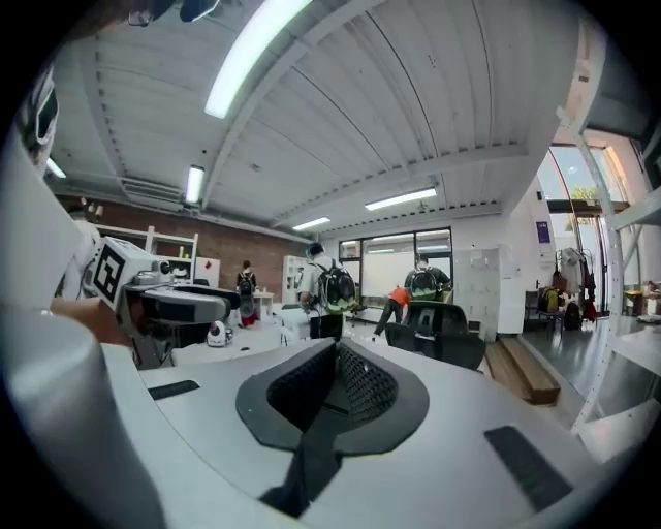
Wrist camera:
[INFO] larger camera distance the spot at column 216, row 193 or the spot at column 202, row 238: The spot at column 202, row 238
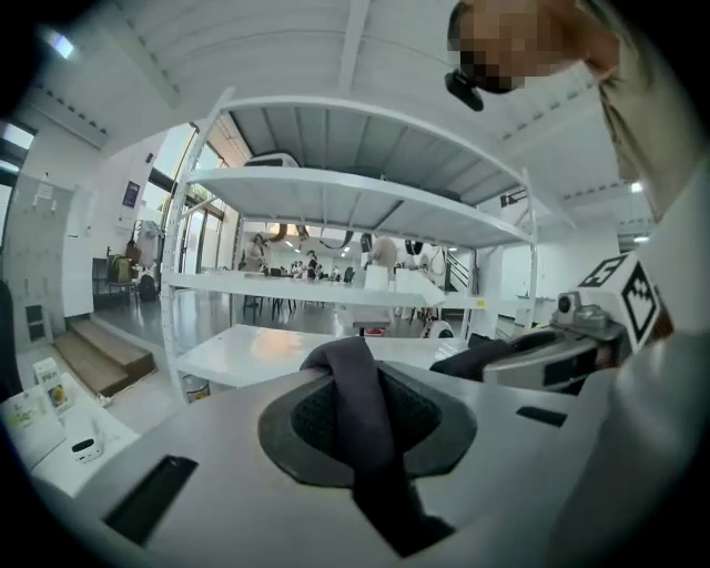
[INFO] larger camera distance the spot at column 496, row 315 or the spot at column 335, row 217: The spot at column 496, row 315
